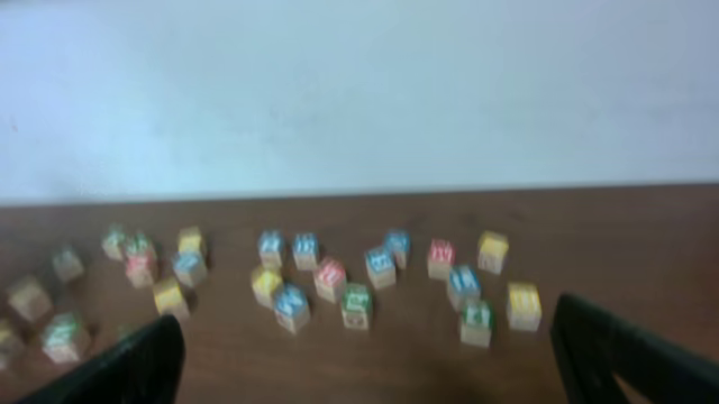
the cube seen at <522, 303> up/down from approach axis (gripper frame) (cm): 19.7 down
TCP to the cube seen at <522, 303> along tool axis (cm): 24.4
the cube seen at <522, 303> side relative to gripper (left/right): right
